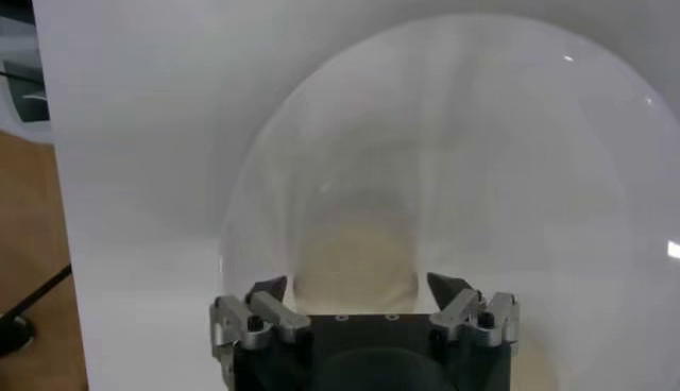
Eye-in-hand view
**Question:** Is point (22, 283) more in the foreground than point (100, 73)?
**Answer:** nope

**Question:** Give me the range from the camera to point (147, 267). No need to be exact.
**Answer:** about 239 mm

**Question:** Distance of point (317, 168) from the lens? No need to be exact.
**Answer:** about 223 mm

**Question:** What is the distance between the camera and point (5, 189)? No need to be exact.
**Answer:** about 936 mm

